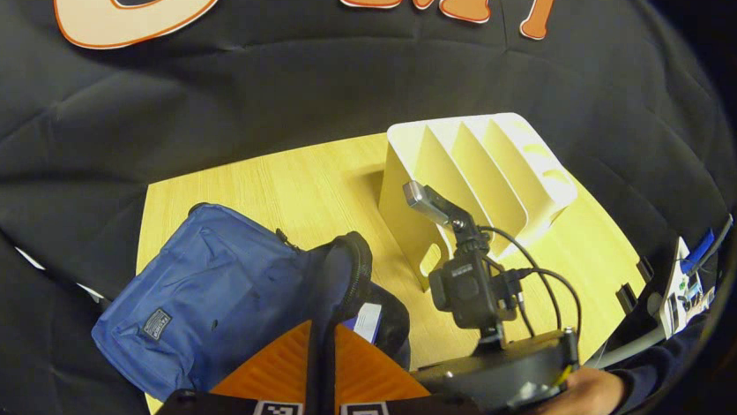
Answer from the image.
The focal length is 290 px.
The camera sees the wooden table @ (x=281, y=188) at a depth of 559 mm.
Between the white bookshelf @ (x=484, y=179) and the schoolbag @ (x=211, y=298), the one more in the foreground is the schoolbag.
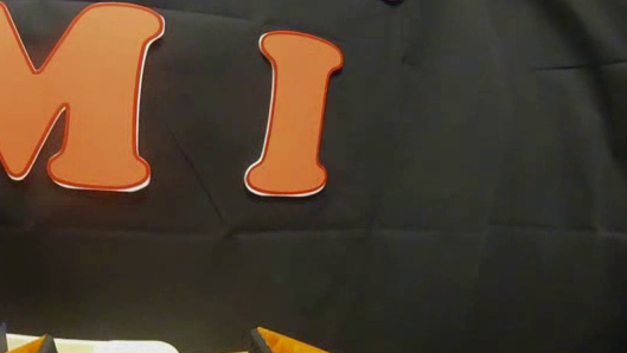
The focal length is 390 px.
The camera sees the black cloth wall @ (x=139, y=254) at a depth of 509 mm.
Between the spot at (x=234, y=122) and the spot at (x=302, y=318), the one more in the foreground is the spot at (x=234, y=122).
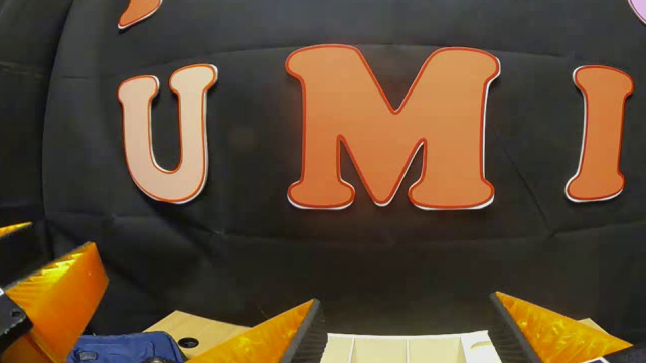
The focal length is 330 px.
The camera sees the spot at (x=630, y=68) at a depth of 359 mm.
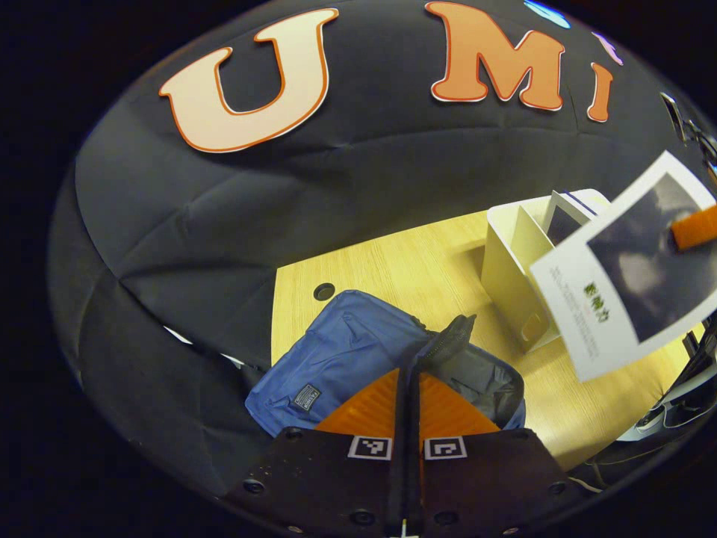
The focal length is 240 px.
The camera sees the spot at (x=415, y=128) at a depth of 360 mm.
